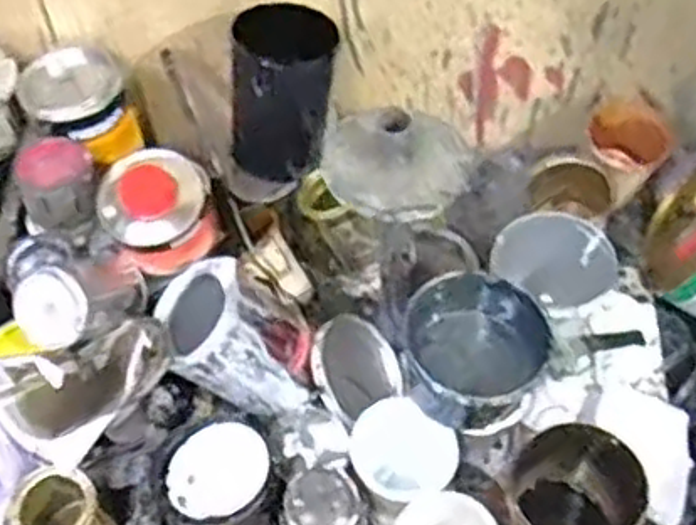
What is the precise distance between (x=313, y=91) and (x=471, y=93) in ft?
0.738

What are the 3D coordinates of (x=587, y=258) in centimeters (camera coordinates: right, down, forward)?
(23.3, -0.4, 97.7)

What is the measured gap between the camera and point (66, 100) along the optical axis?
3.452 feet

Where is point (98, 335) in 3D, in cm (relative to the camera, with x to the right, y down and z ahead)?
(-23.0, 6.7, 91.1)

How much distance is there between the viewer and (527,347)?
0.850 metres

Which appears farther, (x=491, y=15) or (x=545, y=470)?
(x=491, y=15)

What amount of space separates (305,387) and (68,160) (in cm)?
33.1

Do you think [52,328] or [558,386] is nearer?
[52,328]

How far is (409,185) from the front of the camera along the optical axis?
30.45 inches

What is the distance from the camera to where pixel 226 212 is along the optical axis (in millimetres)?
1034

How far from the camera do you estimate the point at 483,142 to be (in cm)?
117.4

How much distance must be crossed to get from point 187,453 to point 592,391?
16.17 inches

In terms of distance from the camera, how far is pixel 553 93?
1.123 metres

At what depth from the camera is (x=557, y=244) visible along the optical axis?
971 mm

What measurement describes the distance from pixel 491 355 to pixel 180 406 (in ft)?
1.021

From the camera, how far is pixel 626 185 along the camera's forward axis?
107.7 cm

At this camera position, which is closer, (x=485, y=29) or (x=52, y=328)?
(x=52, y=328)

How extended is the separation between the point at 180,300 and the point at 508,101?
0.456 meters

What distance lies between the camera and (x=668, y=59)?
1080 millimetres

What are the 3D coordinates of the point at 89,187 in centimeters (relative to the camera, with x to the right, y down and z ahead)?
(-25.7, -7.5, 98.9)

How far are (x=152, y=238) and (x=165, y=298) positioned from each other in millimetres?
58
